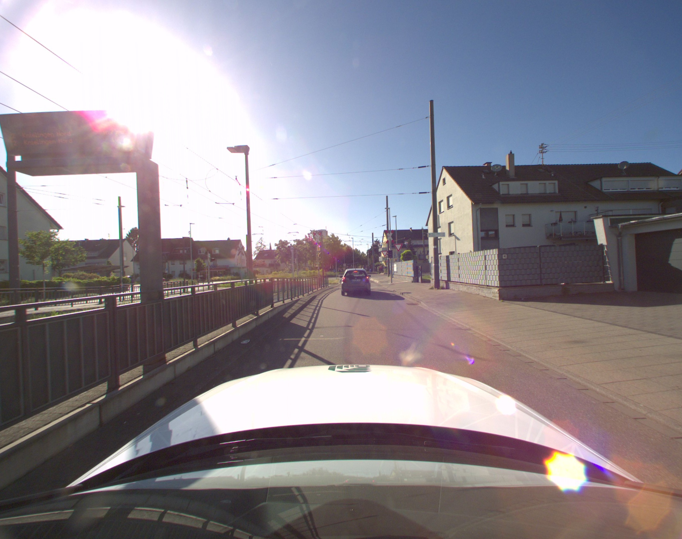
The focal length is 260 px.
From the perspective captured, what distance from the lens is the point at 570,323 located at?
226 inches

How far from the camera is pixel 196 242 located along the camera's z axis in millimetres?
71097

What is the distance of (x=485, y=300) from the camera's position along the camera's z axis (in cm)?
959

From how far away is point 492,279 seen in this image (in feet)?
32.7

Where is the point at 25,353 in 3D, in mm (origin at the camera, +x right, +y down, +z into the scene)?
(-2450, 648, 1952)

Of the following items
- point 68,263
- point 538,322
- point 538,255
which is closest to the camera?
point 538,322

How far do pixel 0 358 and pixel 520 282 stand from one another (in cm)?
1188

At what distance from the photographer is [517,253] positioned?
9598 mm

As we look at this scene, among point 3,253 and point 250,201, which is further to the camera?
point 3,253

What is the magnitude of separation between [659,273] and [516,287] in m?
4.57

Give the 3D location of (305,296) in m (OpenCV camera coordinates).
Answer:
(-2.17, 1.51, 13.91)

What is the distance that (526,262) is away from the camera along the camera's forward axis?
961cm

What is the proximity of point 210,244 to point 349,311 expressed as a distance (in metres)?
72.4

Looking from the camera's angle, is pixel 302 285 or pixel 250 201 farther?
pixel 302 285

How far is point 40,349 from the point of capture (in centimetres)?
203

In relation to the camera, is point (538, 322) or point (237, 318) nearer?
point (237, 318)

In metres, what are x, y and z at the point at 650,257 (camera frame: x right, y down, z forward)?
(10.79, -0.36, 9.02)

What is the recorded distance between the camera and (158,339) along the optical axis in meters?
3.35

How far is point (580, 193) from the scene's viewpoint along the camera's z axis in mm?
22758

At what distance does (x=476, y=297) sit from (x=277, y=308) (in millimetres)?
7768

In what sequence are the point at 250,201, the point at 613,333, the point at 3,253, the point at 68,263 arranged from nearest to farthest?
the point at 613,333 < the point at 250,201 < the point at 3,253 < the point at 68,263

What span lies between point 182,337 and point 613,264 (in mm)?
13993

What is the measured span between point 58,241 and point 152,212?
2080cm
